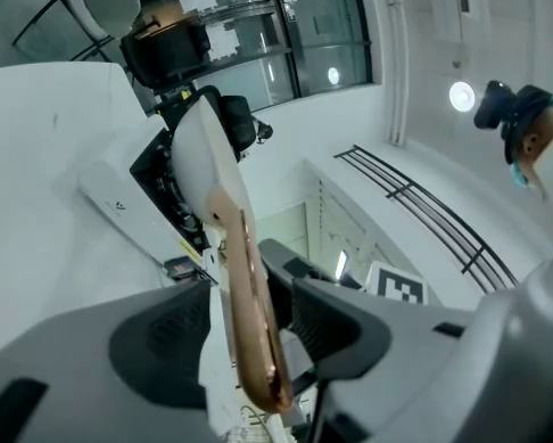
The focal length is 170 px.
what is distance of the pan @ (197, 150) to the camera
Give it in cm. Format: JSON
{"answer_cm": 20.0}
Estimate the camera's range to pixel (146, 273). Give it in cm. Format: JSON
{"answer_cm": 23.3}
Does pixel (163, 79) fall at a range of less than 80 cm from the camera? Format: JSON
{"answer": false}
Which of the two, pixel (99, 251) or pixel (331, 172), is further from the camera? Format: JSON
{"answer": "pixel (331, 172)"}
